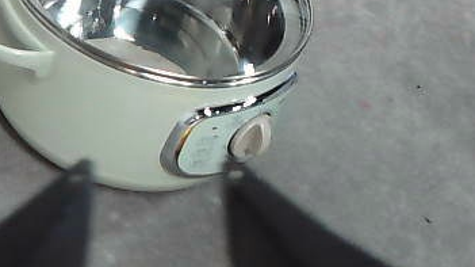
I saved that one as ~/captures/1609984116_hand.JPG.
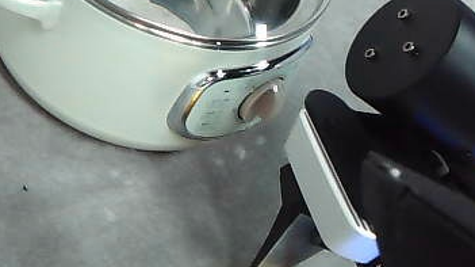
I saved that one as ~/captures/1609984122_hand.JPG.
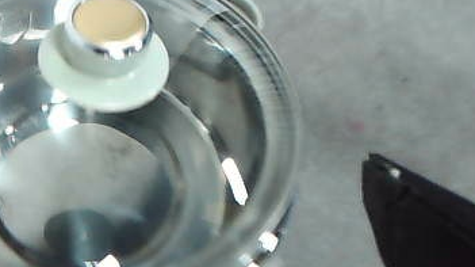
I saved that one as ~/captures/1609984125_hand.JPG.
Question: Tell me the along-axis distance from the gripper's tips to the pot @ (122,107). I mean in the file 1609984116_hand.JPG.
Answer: Roughly 244 millimeters.

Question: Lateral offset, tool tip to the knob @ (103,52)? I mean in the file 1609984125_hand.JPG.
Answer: Left 27 millimeters.

